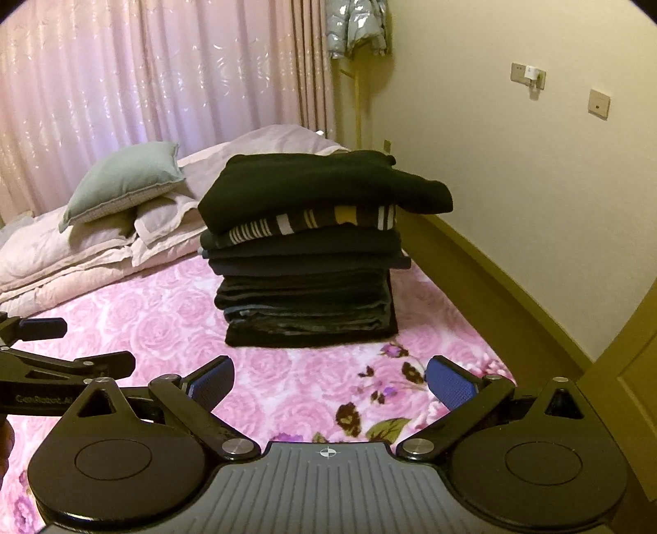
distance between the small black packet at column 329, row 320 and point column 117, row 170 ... no small black packet visible
the pink rose-patterned bedspread at column 156, row 321 z distance from camera ... 67.6 centimetres
point column 563, row 126 → point column 97, row 274 length ... 176.6 centimetres
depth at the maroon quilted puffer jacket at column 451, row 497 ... can't see any maroon quilted puffer jacket
